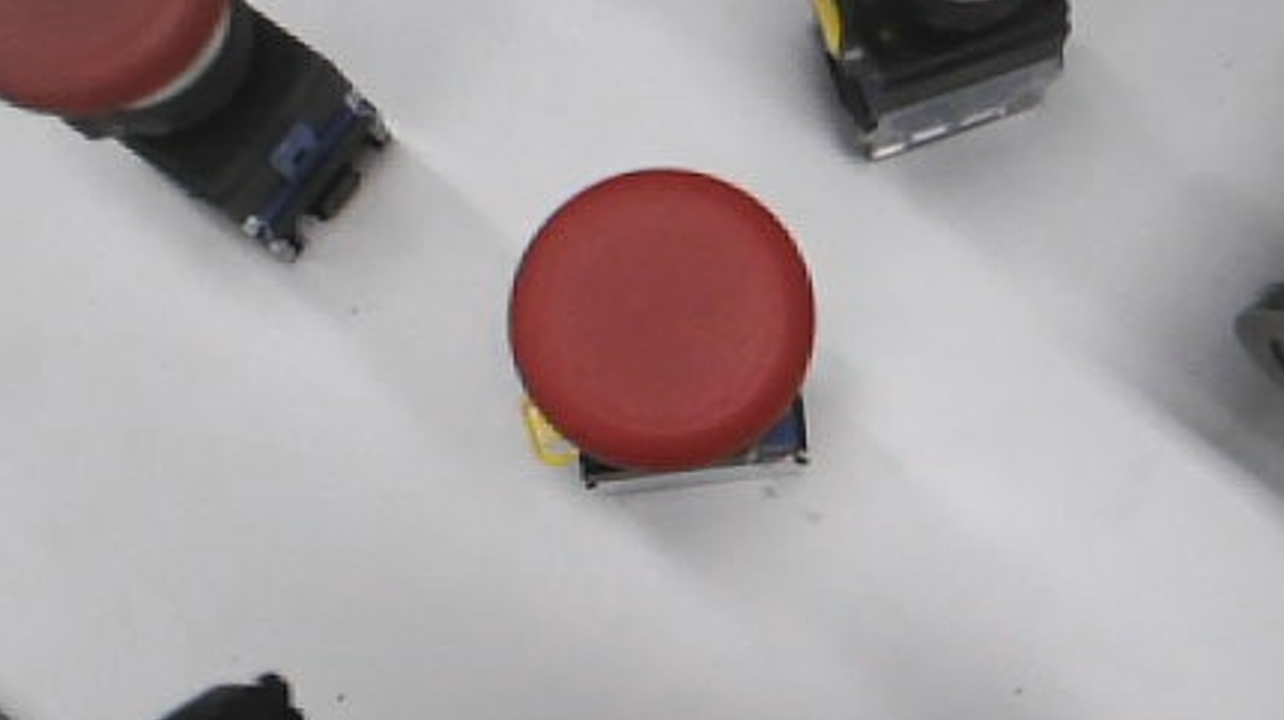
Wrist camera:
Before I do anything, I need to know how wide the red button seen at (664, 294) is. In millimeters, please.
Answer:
about 37 mm
